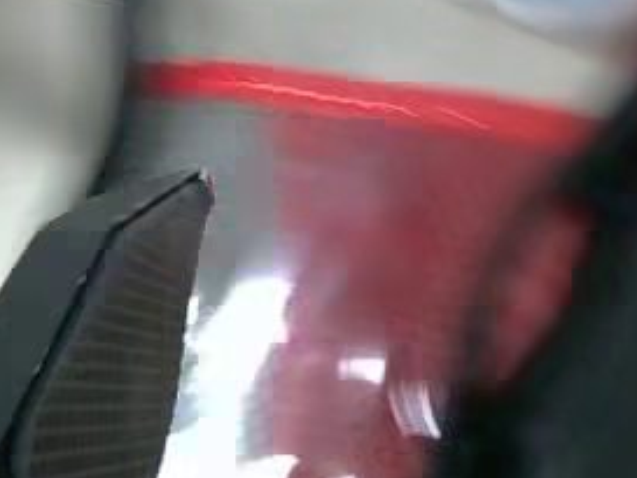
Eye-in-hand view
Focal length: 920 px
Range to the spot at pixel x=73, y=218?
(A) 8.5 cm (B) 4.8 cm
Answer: A
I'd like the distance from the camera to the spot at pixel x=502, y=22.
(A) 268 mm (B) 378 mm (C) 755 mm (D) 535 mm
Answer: A
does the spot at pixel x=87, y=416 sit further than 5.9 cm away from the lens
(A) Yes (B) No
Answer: A
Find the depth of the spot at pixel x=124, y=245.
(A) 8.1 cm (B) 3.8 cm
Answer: A
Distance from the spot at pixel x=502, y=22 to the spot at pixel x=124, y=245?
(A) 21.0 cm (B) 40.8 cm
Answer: A
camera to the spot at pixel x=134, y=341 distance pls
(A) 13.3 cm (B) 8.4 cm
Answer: B
